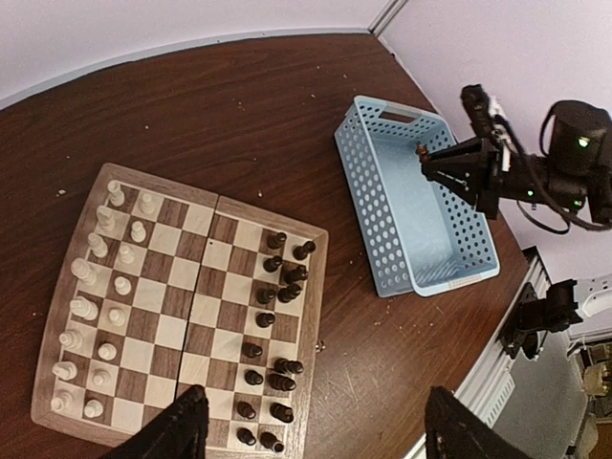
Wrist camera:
lateral correction for the dark brown chessman seen at (269, 440): 4.9 cm left
fingertip advance needed to reach the dark pawn seen at (302, 251): 26.3 cm
the board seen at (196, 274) L-R distance from jaws: 12.5 cm left
forward end effector travel left to the board: 20.9 cm
remaining stroke from the jaw tips to the dark brown chessman seen at (269, 440): 11.2 cm
the dark pawn seen at (302, 251) sideways distance from gripper: 1.7 cm left
wrist cam up-down from the tool axis to the dark brown chessman seen at (269, 440): 21.9 cm down
